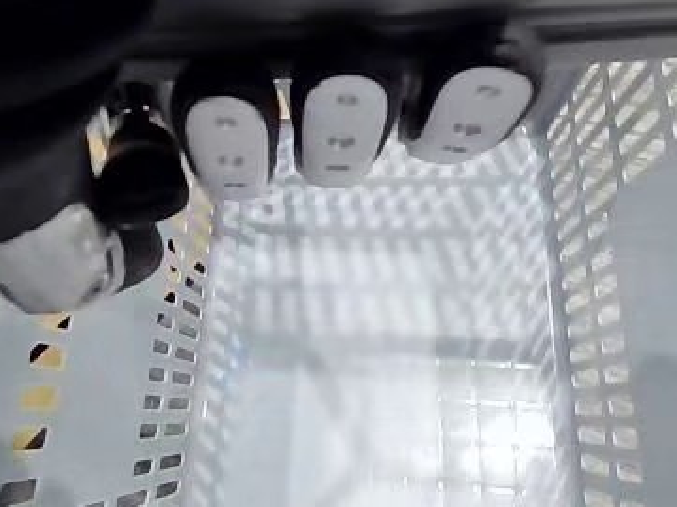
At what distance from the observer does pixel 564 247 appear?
1.105 ft

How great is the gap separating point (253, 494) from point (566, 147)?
9.98 inches

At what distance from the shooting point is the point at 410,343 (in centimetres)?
35.0

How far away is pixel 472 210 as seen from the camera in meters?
0.365

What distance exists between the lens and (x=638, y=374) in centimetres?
26.0

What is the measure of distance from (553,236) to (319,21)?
299 millimetres

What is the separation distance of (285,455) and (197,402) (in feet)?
0.190

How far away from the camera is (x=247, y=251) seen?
1.199 feet

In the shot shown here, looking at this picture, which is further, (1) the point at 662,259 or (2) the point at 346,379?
(2) the point at 346,379

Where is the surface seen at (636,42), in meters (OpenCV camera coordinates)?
(0.043, -0.031, 0.089)

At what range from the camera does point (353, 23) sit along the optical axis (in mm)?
75

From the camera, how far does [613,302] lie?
0.931ft

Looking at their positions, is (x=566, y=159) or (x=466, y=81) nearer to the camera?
(x=466, y=81)

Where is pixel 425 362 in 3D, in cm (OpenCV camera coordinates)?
(4.8, 6.1, 34.7)

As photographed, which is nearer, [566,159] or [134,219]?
[134,219]

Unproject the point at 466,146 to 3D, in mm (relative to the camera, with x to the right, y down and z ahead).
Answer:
(20, -17, 94)

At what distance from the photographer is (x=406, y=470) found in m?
0.330

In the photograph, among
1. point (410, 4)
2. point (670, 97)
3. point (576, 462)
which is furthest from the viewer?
point (576, 462)

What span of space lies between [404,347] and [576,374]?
8.7 centimetres

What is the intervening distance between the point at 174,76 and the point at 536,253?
1.013 feet

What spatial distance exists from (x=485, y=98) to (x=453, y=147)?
13 millimetres

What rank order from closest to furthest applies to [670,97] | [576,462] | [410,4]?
[410,4] < [670,97] < [576,462]

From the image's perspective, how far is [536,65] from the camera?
0.259 feet
